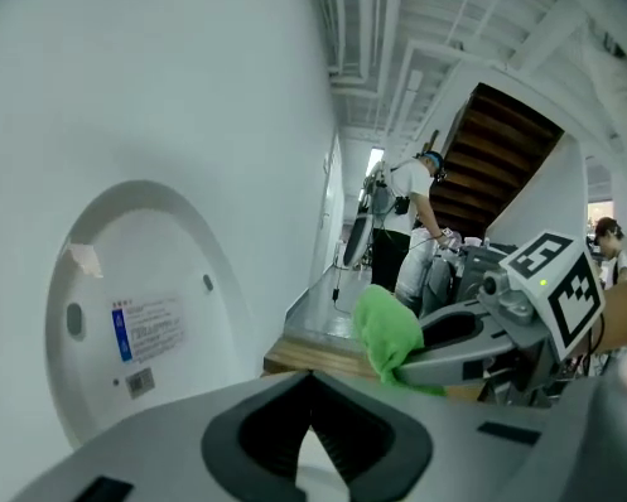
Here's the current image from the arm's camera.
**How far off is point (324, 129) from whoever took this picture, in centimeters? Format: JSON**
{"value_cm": 171}

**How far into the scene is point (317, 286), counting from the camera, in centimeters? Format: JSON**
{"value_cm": 266}

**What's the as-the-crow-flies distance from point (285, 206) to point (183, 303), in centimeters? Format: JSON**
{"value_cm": 85}

